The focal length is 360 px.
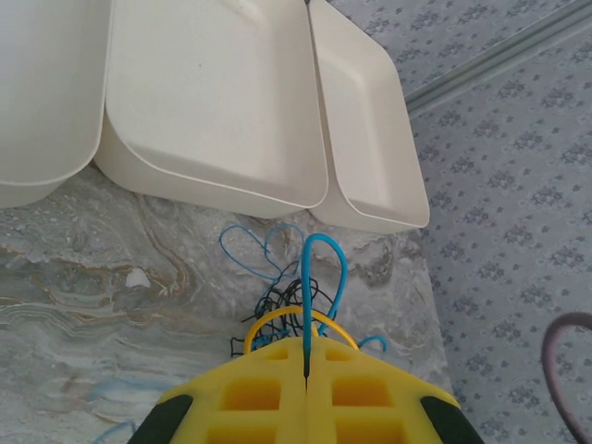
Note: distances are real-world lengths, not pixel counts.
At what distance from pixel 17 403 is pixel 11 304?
0.220 feet

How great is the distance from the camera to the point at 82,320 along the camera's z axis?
28.5 centimetres

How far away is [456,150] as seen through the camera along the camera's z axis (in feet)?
2.61

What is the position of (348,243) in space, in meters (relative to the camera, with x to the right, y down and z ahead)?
(0.074, 0.033, 0.566)

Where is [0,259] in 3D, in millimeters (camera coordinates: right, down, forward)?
(-217, 27, 260)

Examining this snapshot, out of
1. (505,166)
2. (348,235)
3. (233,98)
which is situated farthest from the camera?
(505,166)

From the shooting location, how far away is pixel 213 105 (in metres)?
0.44

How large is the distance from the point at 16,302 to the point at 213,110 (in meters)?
0.28

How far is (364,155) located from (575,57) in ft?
1.39

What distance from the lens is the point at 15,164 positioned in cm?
27.5

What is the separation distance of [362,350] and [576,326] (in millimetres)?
394

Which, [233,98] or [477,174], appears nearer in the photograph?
[233,98]

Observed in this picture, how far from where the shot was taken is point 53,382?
261 millimetres

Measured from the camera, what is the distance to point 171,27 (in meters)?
0.43

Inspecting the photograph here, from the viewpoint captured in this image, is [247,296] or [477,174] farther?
[477,174]

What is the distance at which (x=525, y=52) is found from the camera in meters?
0.71

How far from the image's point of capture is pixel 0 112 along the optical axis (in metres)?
0.28

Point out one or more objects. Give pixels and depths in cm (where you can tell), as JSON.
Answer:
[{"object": "table", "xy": [83, 277], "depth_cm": 29.4}, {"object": "blue cable", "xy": [305, 277]}, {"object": "black strands", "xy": [282, 298]}]
